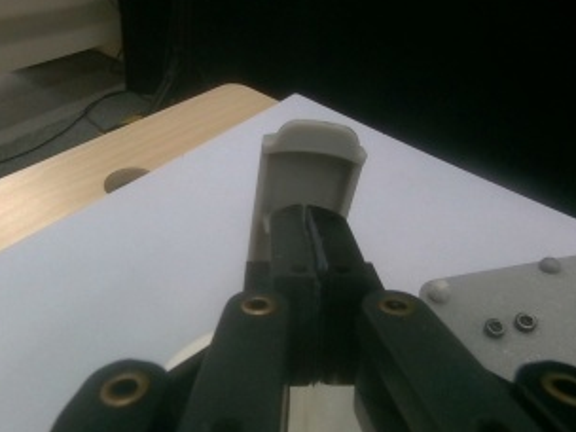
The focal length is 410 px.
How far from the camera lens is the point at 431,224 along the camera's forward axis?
383 millimetres

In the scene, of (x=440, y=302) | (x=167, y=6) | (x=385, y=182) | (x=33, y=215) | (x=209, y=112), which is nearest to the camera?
(x=440, y=302)

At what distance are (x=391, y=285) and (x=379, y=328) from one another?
0.866ft

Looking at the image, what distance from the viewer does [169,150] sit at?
434mm

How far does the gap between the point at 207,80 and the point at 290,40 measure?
0.489m

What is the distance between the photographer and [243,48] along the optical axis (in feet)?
3.109

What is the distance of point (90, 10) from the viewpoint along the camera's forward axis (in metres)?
1.434

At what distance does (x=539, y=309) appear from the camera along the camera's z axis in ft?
0.332

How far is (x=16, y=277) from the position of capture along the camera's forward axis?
0.867 feet

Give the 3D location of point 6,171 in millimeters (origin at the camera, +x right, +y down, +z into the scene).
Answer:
(-921, -146, 1275)

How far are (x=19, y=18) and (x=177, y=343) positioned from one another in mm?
1454

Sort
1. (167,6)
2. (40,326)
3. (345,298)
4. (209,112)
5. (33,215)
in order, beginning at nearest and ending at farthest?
(345,298) → (40,326) → (33,215) → (209,112) → (167,6)

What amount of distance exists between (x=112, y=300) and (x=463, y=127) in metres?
0.512

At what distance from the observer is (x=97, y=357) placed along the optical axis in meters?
0.237

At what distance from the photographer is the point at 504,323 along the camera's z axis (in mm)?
101

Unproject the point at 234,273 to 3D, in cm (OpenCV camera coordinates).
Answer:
(-4.0, 4.3, 30.1)

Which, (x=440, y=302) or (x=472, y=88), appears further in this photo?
(x=472, y=88)

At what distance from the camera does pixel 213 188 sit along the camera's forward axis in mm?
368

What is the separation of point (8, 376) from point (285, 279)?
220mm

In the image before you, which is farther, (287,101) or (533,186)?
(533,186)

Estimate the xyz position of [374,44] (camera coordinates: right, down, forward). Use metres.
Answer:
(0.129, -0.258, 0.624)

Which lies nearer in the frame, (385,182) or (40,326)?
(40,326)

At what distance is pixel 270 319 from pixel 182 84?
4.615ft
